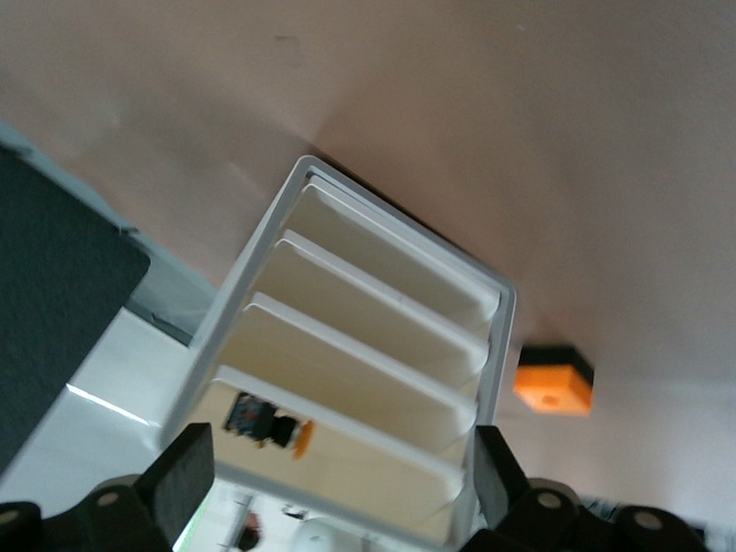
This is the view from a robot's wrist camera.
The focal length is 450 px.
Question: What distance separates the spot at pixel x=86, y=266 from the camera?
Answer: 100.4 inches

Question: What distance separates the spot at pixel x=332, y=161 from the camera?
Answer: 17.5 inches

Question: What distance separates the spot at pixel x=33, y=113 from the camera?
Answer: 21.7 inches

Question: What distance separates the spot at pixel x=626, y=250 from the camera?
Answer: 16.2 inches

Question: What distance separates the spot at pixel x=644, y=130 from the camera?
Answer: 12.2 inches

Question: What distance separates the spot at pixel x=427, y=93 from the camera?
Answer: 13.5 inches

